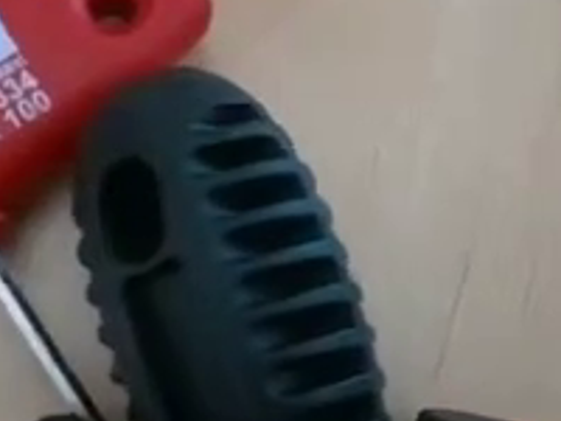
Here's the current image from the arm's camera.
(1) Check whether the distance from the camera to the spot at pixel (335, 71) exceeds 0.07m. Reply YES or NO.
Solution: YES
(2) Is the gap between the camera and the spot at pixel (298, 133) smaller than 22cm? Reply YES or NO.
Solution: YES
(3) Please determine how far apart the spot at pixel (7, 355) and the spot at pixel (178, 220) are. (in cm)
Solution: Approx. 2.8cm
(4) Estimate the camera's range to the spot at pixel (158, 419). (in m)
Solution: Approx. 0.085m
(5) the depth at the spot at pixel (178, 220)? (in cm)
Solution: Approx. 8.5cm
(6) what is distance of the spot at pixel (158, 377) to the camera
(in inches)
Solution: Approx. 3.4in
